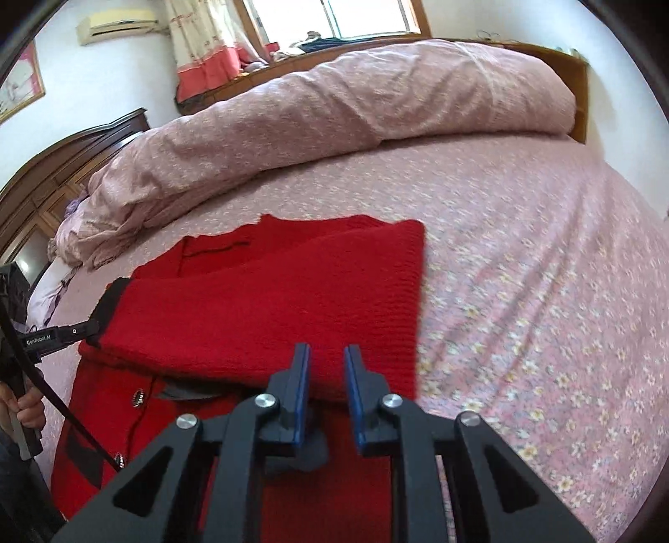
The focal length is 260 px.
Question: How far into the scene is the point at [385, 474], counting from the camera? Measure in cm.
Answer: Maybe 10 centimeters.

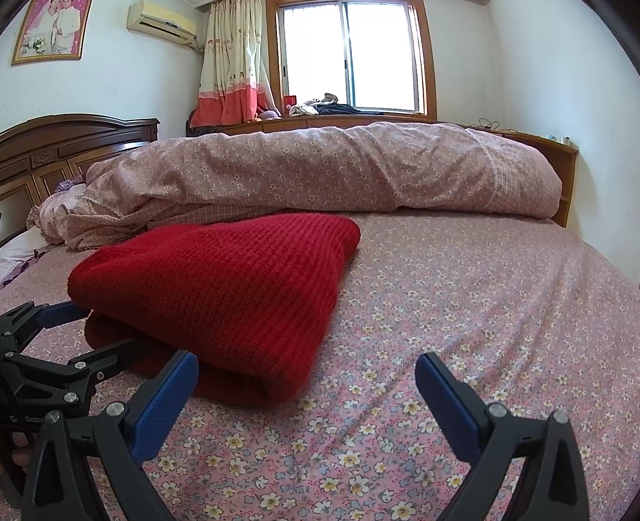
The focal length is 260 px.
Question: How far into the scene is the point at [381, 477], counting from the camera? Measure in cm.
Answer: Maybe 10 centimeters.

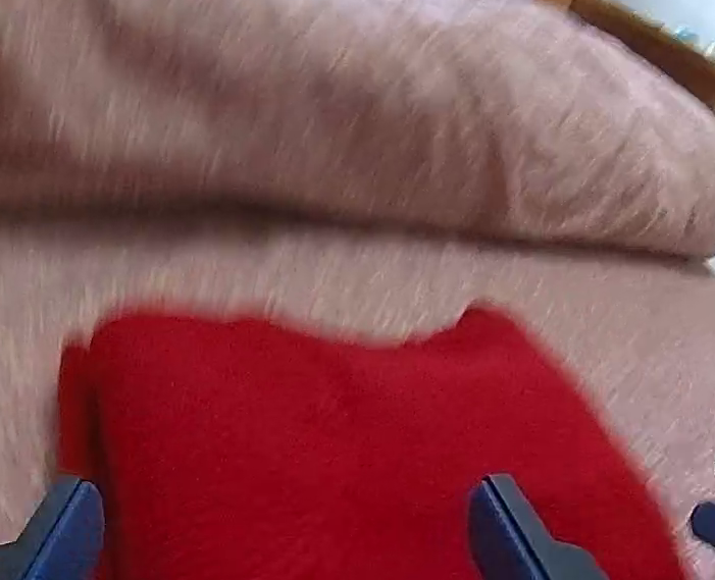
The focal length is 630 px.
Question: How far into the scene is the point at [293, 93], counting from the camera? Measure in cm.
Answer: Maybe 37 centimeters.

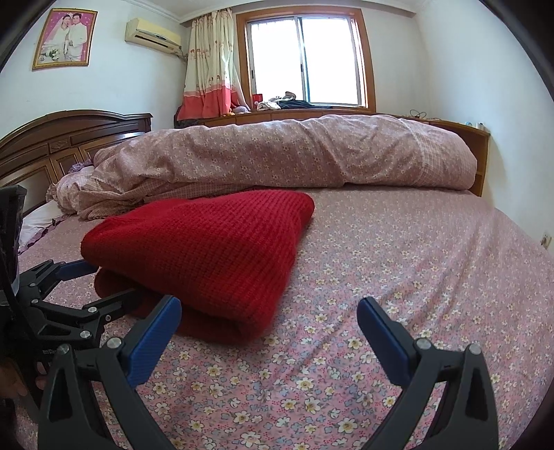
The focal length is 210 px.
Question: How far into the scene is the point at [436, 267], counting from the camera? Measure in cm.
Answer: Maybe 20 centimeters.

